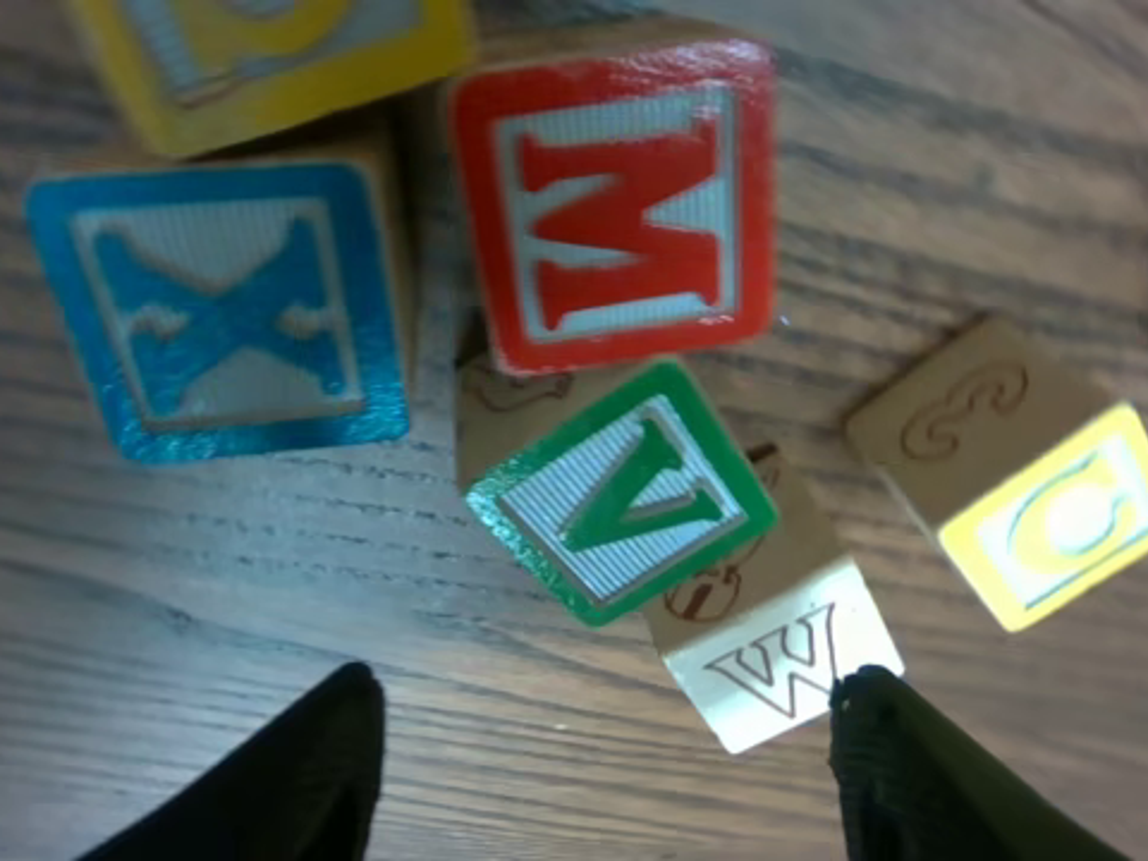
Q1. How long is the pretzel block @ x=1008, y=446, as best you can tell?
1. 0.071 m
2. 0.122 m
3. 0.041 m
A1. 3

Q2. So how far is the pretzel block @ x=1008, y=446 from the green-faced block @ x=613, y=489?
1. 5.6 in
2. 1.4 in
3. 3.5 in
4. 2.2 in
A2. 4

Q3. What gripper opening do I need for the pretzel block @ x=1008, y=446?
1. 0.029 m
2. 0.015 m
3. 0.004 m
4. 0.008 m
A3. 1

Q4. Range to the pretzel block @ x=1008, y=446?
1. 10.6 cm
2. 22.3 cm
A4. 1

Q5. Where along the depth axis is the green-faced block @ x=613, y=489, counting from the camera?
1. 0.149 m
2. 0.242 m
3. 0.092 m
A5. 3

